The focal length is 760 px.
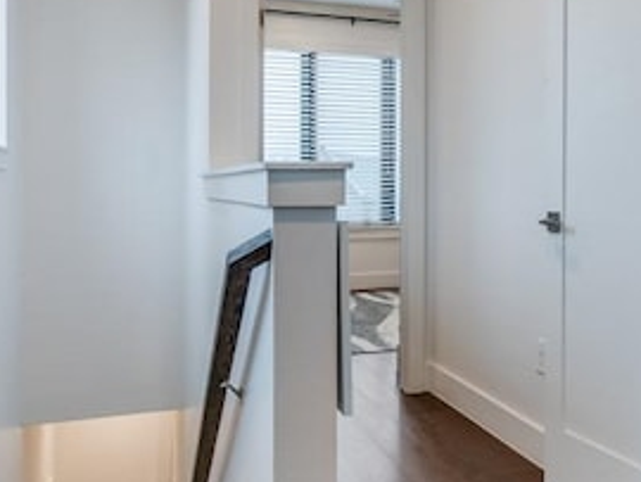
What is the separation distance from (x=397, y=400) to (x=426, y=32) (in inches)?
70.7

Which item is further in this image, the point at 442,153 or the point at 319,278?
the point at 442,153

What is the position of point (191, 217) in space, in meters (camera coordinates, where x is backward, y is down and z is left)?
(-4.46, -0.14, 0.69)

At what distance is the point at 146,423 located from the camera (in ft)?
19.4

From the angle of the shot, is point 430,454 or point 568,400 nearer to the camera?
point 568,400

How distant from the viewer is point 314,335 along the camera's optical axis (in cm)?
196

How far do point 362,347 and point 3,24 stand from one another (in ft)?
8.93

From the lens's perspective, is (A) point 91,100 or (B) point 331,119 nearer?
(A) point 91,100

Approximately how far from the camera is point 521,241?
2.88 meters

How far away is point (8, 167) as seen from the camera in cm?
441

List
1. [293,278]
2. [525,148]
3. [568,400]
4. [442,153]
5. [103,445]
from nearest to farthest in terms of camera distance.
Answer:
[293,278] → [568,400] → [525,148] → [442,153] → [103,445]

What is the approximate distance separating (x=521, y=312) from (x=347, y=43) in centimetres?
454

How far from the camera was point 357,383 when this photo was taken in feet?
13.2

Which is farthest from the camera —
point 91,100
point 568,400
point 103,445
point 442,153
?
point 103,445

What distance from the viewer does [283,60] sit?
688 centimetres

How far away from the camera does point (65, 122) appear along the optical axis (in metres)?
5.10

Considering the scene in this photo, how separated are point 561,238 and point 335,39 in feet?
16.0

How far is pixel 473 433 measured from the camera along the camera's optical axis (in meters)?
3.15

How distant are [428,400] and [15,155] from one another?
2.78 meters

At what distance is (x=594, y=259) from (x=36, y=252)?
382 centimetres

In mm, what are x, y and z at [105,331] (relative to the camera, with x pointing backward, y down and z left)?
(-5185, 555, 1303)

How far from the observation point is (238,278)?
2.45m

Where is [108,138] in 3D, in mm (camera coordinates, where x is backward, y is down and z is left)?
(-5150, -666, 1308)
